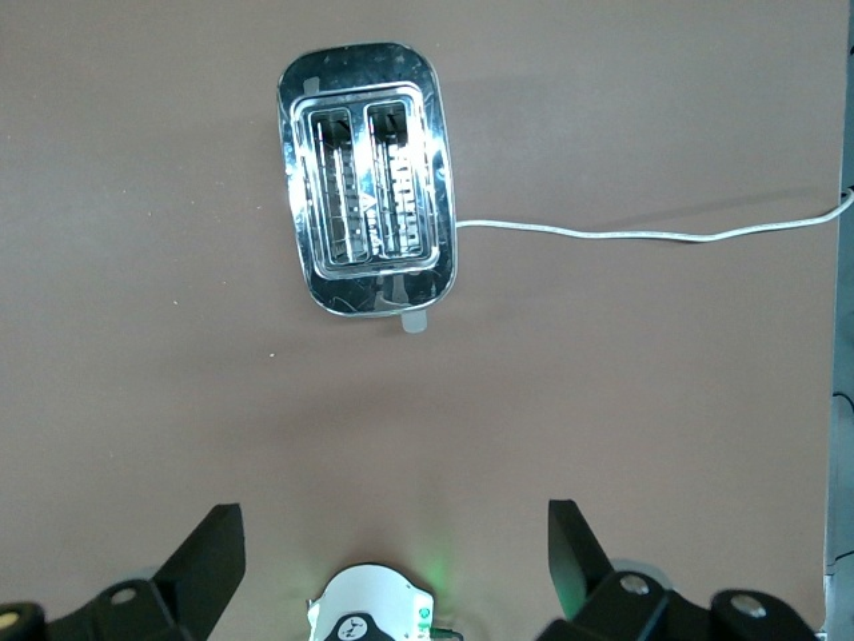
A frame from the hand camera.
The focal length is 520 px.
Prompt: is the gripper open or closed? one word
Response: Open

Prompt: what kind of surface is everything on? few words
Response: plain brownish-grey flat surface

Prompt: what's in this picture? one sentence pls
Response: A shiny metal two-slot toaster with a white cord sits on a plain surface, with black gripper fingers and a white device at the bottom edge.

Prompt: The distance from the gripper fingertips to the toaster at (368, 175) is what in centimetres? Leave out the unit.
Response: 37.3

